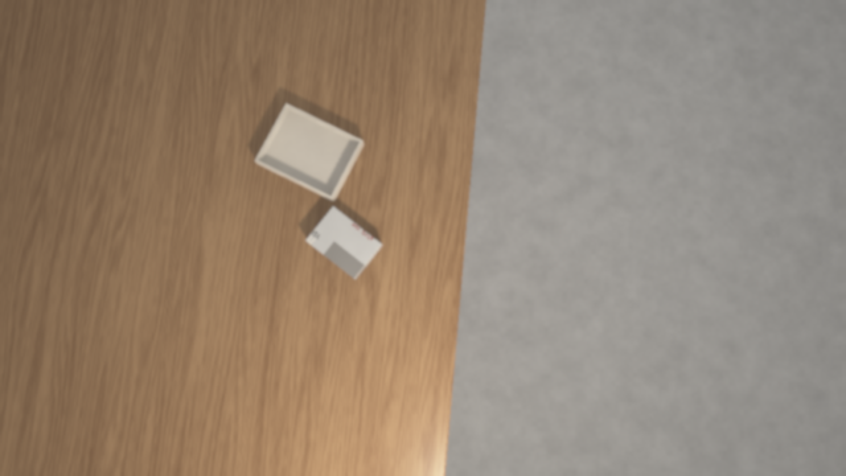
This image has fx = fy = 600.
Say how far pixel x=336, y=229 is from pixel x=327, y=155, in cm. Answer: about 10.8 cm
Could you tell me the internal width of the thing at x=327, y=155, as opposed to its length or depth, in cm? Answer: about 8.4 cm
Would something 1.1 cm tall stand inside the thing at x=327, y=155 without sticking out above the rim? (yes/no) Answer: yes
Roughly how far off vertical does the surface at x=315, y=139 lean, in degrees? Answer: about 90 degrees
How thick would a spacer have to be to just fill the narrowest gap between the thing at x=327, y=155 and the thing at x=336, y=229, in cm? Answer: about 0.9 cm
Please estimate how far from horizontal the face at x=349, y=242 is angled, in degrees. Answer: about 0 degrees
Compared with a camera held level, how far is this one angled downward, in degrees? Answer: about 83 degrees
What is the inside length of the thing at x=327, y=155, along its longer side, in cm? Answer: about 11.1 cm
